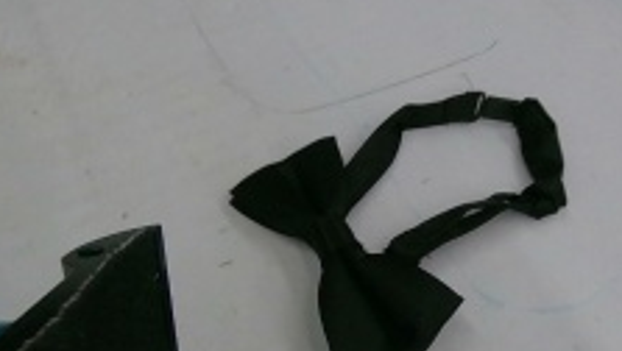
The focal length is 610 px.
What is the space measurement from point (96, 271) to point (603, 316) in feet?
0.654

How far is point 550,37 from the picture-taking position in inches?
12.21

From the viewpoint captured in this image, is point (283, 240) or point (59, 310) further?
point (283, 240)

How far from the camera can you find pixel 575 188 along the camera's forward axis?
24.9cm

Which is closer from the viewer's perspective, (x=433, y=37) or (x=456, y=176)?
(x=456, y=176)

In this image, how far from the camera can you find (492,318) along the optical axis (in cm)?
21.2

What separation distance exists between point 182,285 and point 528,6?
234 millimetres

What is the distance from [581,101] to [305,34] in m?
0.138

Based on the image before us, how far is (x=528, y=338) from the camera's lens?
0.679 ft

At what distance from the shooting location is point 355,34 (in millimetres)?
307

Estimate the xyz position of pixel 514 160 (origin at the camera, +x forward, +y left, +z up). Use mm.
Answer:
(258, -89, 7)

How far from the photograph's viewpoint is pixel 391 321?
0.193 meters

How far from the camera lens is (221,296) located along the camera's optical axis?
217 millimetres

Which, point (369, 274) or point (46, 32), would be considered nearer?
point (369, 274)

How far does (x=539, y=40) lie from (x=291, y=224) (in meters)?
0.175

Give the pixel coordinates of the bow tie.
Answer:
(377, 257)

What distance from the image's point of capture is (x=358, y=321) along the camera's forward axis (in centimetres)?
19.4

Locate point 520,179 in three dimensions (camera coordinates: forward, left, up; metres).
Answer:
(0.251, -0.090, -0.002)
